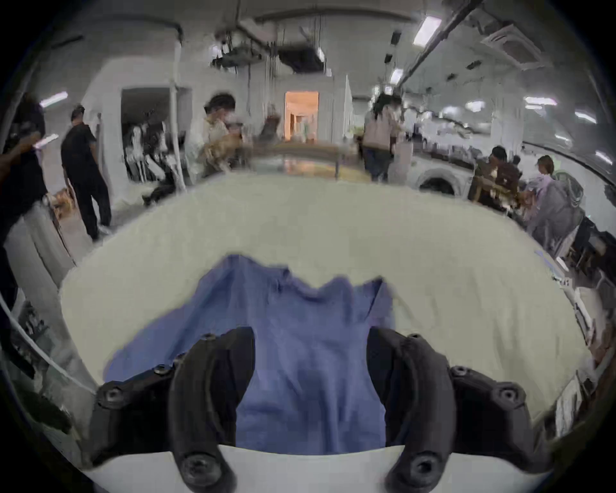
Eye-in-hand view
<question>Depth estimate for point (319, 299), please. Round it. Answer in a sentence.</question>
<answer>It's 24 cm away.</answer>
<question>Depth ordering question: point (314, 225) in front of point (222, 295) relative to the camera? Reply YES or NO.</question>
<answer>NO</answer>
<question>Depth-wise, which is further back, point (169, 229) or point (414, 158)? Tell me briefly.</question>
<answer>Point (414, 158), by depth.</answer>
